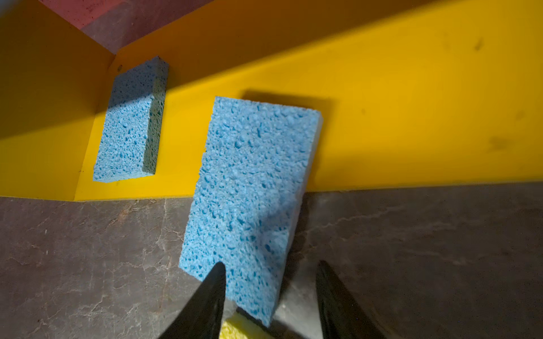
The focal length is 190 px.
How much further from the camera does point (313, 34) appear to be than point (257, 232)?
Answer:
Around 0.030 metres, I think.
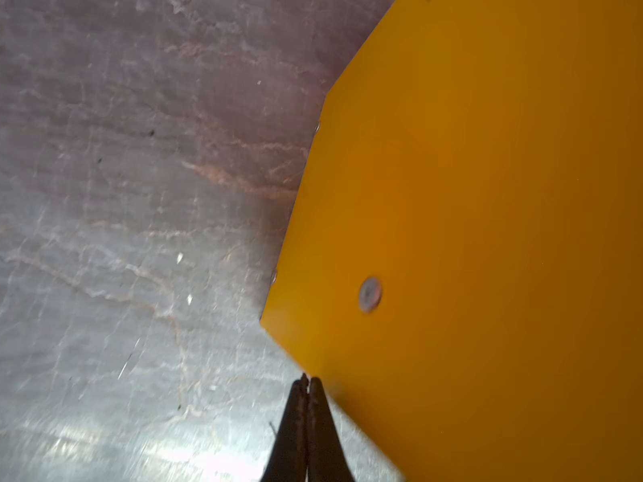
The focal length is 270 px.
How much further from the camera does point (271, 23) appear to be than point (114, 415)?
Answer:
Around 0.064 metres, I think.
